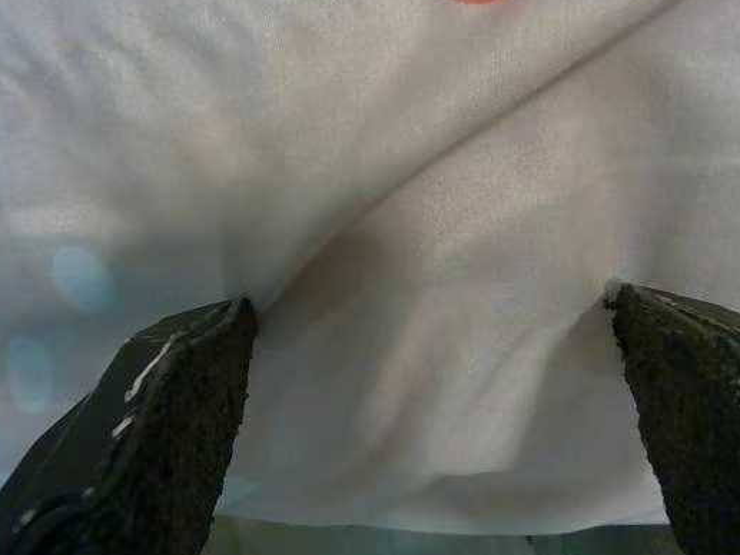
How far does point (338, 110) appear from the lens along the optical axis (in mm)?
87

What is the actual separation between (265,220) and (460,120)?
3.6 centimetres

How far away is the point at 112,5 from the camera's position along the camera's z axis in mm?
84

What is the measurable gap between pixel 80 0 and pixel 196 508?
0.075 m

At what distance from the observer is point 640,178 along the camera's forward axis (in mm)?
92

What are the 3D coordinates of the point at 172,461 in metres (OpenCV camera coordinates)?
(-0.024, 0.023, 0.072)

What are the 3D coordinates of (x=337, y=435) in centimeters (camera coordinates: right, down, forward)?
(-0.6, 3.2, 11.8)

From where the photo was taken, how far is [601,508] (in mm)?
121

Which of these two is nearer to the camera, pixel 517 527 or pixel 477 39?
pixel 477 39

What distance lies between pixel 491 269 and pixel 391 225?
19 mm

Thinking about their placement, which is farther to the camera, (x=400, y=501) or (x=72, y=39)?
(x=400, y=501)

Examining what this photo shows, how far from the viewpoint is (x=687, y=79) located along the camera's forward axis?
8.3cm

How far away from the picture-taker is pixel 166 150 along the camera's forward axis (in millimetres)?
93

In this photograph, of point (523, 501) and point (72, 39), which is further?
point (523, 501)

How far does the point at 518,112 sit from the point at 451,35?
0.058 feet

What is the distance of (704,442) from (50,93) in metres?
0.109

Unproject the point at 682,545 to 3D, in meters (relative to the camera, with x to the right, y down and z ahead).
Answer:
(0.045, 0.038, 0.082)

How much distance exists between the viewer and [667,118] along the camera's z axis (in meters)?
0.087

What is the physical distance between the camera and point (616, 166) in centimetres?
9.2

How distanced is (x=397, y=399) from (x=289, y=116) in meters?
0.058

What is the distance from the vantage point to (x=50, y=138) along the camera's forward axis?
0.316 feet
